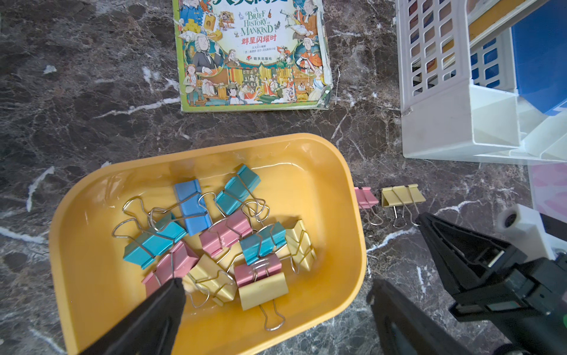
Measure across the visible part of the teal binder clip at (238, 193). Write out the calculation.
Real size ≈ 5.1 cm
Edges: (223, 211), (256, 174)
Size in the image = √((256 − 223)² + (211 − 174)²) = 50 px
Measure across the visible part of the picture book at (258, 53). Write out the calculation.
Real size ≈ 18.2 cm
Edges: (177, 56), (327, 52)
Size in the image = √((327 − 177)² + (56 − 52)²) = 150 px
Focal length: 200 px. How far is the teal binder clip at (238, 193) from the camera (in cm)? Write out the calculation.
Distance from the camera = focal length × real size ÷ size in the image = 200 × 5.1 ÷ 50 = 20.4 cm
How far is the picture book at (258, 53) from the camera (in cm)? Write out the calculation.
Distance from the camera = focal length × real size ÷ size in the image = 200 × 18.2 ÷ 150 = 24.3 cm
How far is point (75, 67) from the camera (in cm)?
20.0
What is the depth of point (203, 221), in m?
0.209
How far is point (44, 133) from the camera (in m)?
0.190
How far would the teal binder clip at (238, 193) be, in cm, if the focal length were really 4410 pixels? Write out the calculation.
Distance from the camera = focal length × real size ÷ size in the image = 4410 × 5.1 ÷ 50 = 449.8 cm
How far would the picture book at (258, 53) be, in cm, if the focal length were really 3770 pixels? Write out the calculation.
Distance from the camera = focal length × real size ÷ size in the image = 3770 × 18.2 ÷ 150 = 457.4 cm
